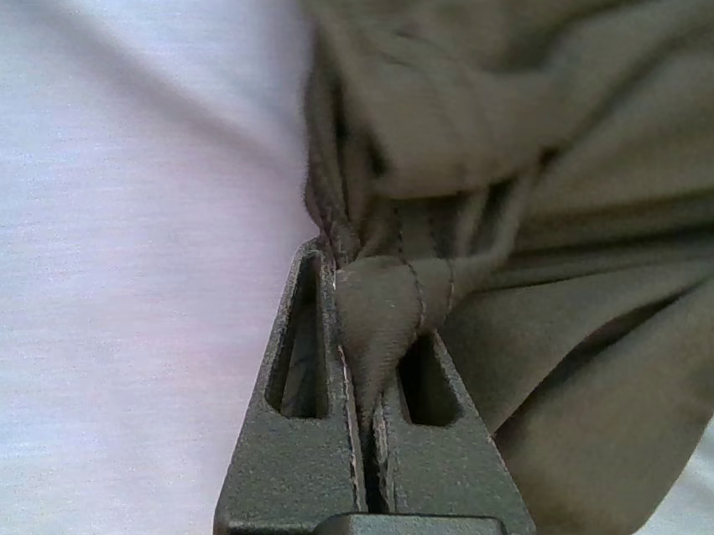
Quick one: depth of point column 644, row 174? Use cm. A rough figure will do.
I'd estimate 15 cm.
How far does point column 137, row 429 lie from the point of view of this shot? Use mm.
Estimated at 138 mm.
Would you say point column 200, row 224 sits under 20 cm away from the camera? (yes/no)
yes
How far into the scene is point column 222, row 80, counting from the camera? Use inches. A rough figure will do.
5 in.
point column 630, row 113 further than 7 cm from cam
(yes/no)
yes
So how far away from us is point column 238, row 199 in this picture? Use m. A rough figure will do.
About 0.14 m.
